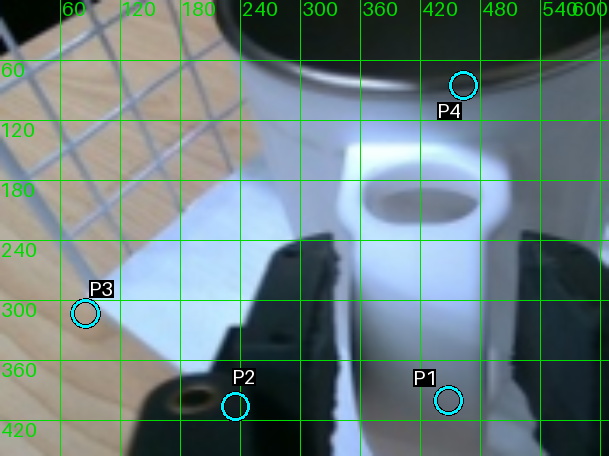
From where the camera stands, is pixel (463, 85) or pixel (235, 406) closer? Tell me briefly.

Closer: pixel (235, 406)

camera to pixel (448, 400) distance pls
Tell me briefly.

8.7 cm from the camera.

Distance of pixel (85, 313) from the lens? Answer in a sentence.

I'd estimate 24.3 cm.

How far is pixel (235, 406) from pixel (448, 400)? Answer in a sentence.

That's roughly 3.4 cm.

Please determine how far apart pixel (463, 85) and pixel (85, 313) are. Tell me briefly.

Roughly 19.0 cm in a straight line.

